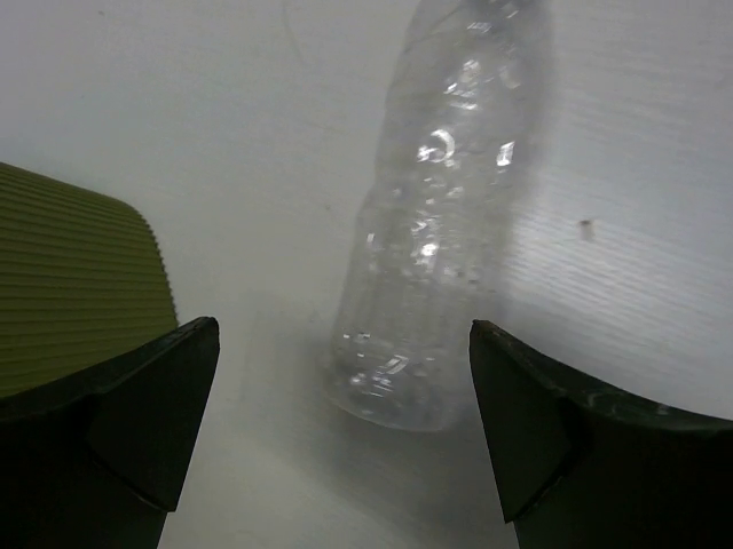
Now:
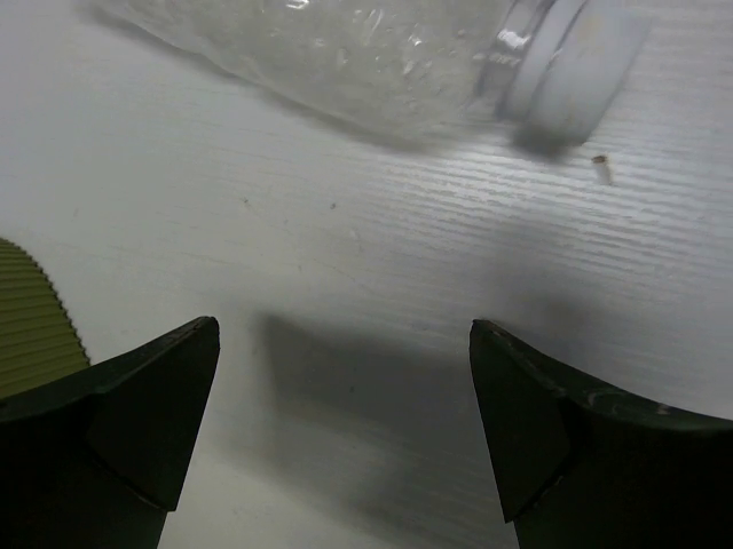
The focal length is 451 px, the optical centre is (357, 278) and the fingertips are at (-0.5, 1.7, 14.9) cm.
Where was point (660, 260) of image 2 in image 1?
[616, 298]
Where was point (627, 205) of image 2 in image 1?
[598, 257]
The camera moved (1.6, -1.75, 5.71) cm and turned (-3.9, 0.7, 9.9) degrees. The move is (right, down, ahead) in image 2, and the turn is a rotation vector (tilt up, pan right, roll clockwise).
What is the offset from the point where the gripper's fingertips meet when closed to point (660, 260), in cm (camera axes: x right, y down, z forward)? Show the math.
Same point in image 1: (616, 298)
Lens distortion: small
Corrected for the turn = (616, 298) rotated by (3.9, -0.7, -9.9) degrees = (606, 223)
Disparity in x = 606 - 660 = -54 px
Pixels from centre = 606 - 357 = 249 px
Depth = (focal length × move right - pixels from centre × move ahead) / disparity = (451 × 1.6 - 249 × 5.71) / (-54) = (721.6 - 1421.79) / (-54) = -700.19 / (-54) = 13.0 cm
Right of the camera = (x - centre x) × depth / focal length = (660 - 357) × 13.0 / 451 = 8.7 cm
Down from the camera = (y - centre y) × depth / focal length = (260 - 278) × 13.0 / 451 = -0.5 cm
From the fingertips = (right, down, depth) - fingertips = (8.7, -0.5, 13.0) - (-0.5, 1.7, 14.9) = (9.2, -2.2, -1.9) cm
Between the fingers? no
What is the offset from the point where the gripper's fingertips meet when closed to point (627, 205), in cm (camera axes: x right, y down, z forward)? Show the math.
Same point in image 1: (598, 257)
Lens distortion: small
Corrected for the turn = (598, 257) rotated by (3.9, -0.7, -9.9) degrees = (583, 186)
Disparity in x = 583 - 627 = -44 px
Pixels from centre = 583 - 357 = 226 px
Depth = (focal length × move right - pixels from centre × move ahead) / disparity = (451 × 1.6 - 226 × 5.71) / (-44) = (721.6 - 1290.46) / (-44) = -568.86 / (-44) = 12.9 cm
Right of the camera = (x - centre x) × depth / focal length = (627 - 357) × 12.9 / 451 = 7.7 cm
Down from the camera = (y - centre y) × depth / focal length = (205 - 278) × 12.9 / 451 = -2.1 cm
From the fingertips = (right, down, depth) - fingertips = (7.7, -2.1, 12.9) - (-0.5, 1.7, 14.9) = (8.2, -3.8, -2.0) cm
Between the fingers? no
